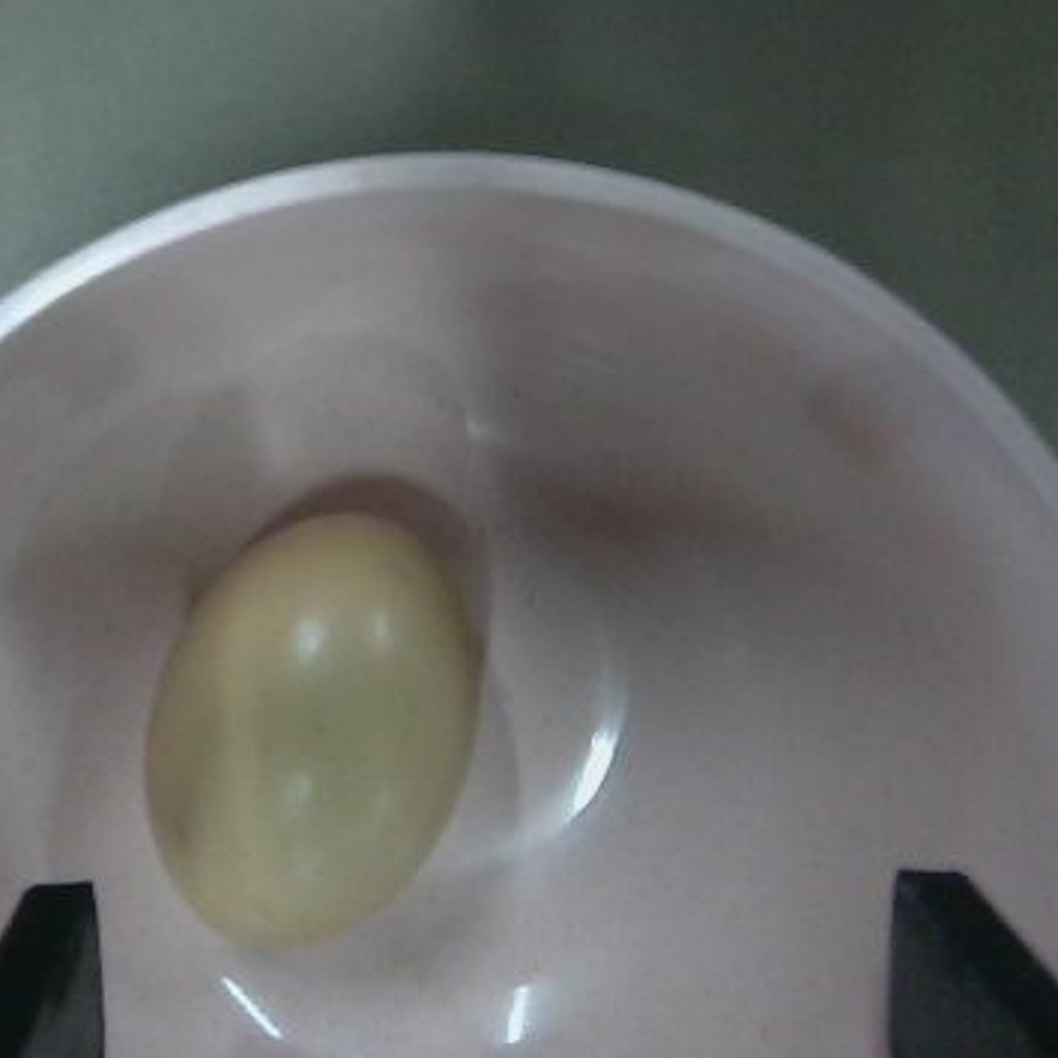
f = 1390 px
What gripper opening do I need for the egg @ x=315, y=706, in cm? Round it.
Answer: 4 centimeters
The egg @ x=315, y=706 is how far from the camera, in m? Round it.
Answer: 0.18 meters
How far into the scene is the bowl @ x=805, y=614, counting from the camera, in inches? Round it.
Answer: 7 inches
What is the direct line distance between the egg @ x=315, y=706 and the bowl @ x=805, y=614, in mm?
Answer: 66 millimeters
